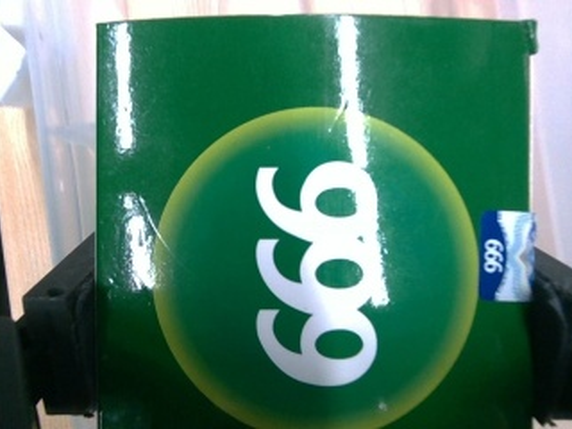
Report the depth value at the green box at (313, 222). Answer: Roughly 6.5 centimetres from the viewpoint.
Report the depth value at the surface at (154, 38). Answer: Roughly 6.2 centimetres from the viewpoint.
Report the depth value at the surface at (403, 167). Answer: Roughly 6.6 centimetres from the viewpoint.
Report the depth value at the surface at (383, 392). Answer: Roughly 6.8 centimetres from the viewpoint.
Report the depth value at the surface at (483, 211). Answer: Roughly 6.9 centimetres from the viewpoint.
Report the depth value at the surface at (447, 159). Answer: Roughly 6.7 centimetres from the viewpoint.
